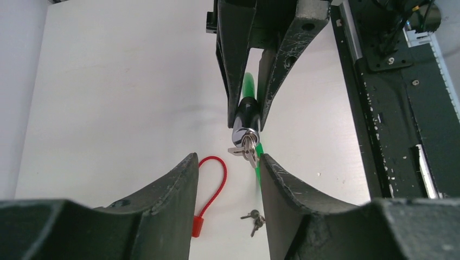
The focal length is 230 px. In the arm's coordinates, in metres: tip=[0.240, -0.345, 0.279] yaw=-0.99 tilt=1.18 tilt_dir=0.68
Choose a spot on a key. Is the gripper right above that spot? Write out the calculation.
Key: pixel (253, 214)
Going straight down, the gripper lands at: (265, 183)
Gap right in the picture ≈ -0.023 m
Gap up in the picture ≈ -0.050 m
Picture right, in the arm's axes = (cos(yaw), sin(yaw)) = (cos(-0.99), sin(-0.99)) = (0.549, -0.836)
Picture up, in the arm's axes = (-sin(yaw), cos(yaw)) = (0.836, 0.549)
Move = gap right × picture right + gap up × picture up = -0.023 × (0.549, -0.836) + (-0.050) × (0.836, 0.549) = (-0.054, -0.008) m
New position = tip + move = (0.240, -0.345) + (-0.054, -0.008) = (0.186, -0.353) m
Distance to move = √((-0.054)² + (-0.008)²) = 0.055 m
Lined up (within 0.02 m)? 0.055 ≥ 0.02, so no
